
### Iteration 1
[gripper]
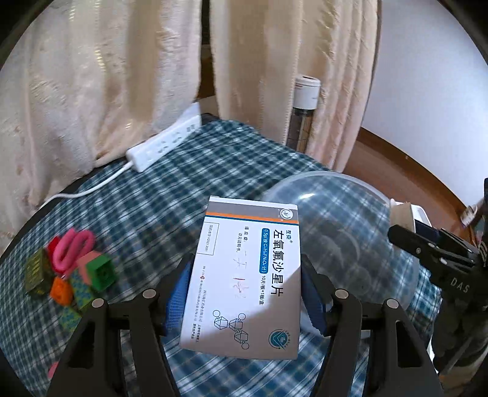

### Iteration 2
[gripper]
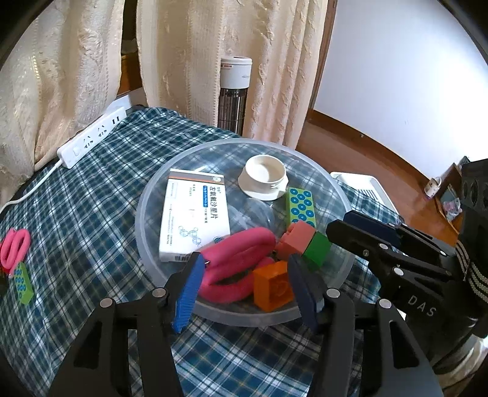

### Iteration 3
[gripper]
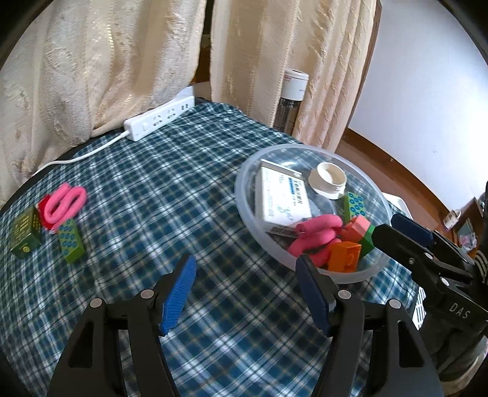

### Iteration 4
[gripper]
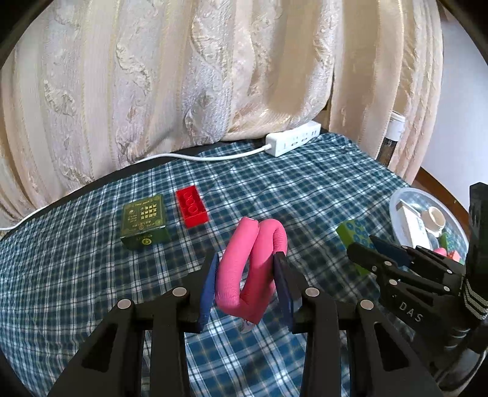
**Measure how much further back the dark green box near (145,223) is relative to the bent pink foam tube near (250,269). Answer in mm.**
It's 96 millimetres farther away.

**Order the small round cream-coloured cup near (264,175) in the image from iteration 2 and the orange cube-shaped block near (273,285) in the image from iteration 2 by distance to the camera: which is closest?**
The orange cube-shaped block, by the look of it.

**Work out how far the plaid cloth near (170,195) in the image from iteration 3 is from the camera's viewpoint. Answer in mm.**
The depth is 232 millimetres.

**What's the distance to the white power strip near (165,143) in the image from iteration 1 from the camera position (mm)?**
337 millimetres or so.

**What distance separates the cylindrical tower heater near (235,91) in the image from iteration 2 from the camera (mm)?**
Looks like 499 millimetres.

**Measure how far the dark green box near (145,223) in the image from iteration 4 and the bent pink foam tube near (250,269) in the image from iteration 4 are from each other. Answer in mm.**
About 162 millimetres.

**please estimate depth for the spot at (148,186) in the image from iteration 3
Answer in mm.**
The camera is 241 millimetres from the spot at (148,186) in the image from iteration 3.

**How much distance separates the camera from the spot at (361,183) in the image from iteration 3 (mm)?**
About 272 millimetres from the camera.

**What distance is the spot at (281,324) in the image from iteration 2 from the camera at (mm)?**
The camera is 137 millimetres from the spot at (281,324) in the image from iteration 2.

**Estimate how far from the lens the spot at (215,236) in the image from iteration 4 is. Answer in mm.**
Around 237 millimetres.

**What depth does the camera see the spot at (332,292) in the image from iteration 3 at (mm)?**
The camera is 74 millimetres from the spot at (332,292) in the image from iteration 3.

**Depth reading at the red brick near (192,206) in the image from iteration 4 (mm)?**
Maybe 248 millimetres.

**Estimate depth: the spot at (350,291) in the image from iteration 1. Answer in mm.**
I'd say 175 millimetres.

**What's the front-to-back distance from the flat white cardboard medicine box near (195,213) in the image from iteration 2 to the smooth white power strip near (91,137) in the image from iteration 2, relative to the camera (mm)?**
By about 95 millimetres.

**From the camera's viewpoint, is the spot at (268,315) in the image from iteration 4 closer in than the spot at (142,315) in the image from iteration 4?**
nope

